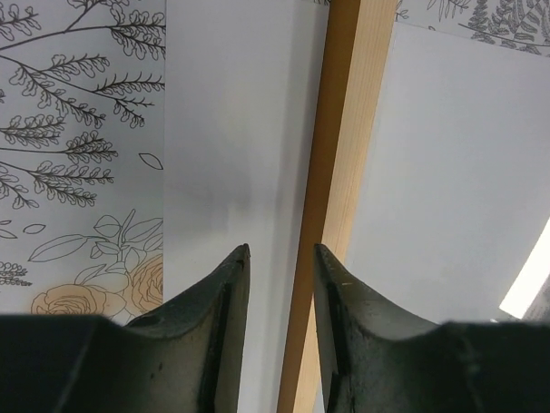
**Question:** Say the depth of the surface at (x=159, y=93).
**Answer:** 124 millimetres

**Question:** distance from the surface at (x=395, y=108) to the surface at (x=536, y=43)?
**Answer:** 93 millimetres

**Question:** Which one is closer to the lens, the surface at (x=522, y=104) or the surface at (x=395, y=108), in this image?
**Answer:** The surface at (x=395, y=108)

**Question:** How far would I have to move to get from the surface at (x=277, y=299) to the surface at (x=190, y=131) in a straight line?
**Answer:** 105 millimetres

